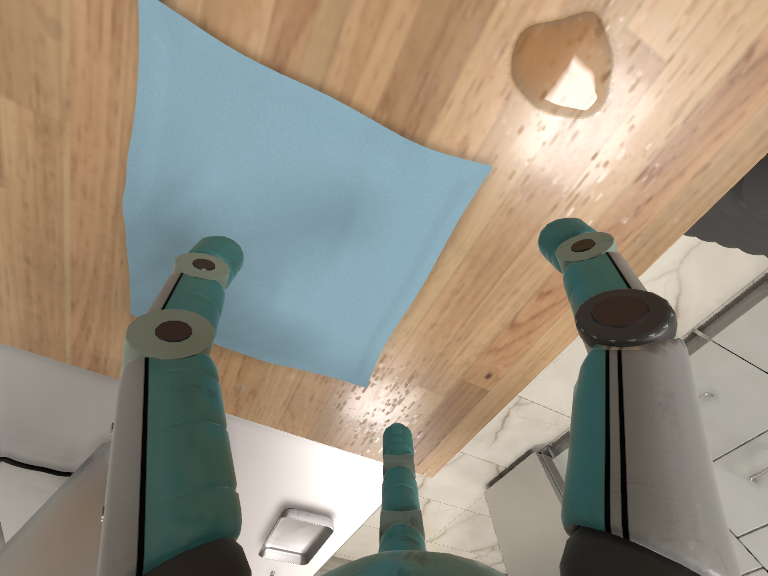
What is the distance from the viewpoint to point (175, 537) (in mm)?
40

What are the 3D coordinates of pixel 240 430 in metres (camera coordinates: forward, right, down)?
(0.385, -0.202, 0.200)

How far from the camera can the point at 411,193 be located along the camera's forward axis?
0.746 ft

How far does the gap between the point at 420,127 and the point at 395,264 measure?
0.368 ft

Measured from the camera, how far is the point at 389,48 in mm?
188

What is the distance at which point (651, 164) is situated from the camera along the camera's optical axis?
0.723 ft

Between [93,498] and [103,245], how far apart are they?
0.32m

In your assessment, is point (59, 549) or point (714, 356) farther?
point (714, 356)

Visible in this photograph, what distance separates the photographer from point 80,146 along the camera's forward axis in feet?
0.71

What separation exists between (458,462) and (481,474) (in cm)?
23.2

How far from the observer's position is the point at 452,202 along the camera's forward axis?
230 mm

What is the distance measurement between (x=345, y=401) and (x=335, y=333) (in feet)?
0.35

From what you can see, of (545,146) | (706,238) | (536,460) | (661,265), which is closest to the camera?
(545,146)

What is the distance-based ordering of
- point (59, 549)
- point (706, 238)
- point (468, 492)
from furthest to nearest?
point (468, 492), point (706, 238), point (59, 549)

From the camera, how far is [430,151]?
0.21m

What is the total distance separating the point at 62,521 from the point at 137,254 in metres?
0.33

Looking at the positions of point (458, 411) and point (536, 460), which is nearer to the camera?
point (458, 411)

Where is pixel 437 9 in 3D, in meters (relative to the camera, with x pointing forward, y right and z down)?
(0.179, 0.035, -0.182)

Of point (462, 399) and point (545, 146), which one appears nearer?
point (545, 146)

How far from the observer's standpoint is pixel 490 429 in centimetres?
174.9

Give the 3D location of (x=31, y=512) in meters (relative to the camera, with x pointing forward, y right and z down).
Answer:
(0.488, -0.628, 0.400)

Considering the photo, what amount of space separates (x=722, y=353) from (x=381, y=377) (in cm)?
180.9

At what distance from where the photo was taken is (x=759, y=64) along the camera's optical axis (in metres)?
0.19
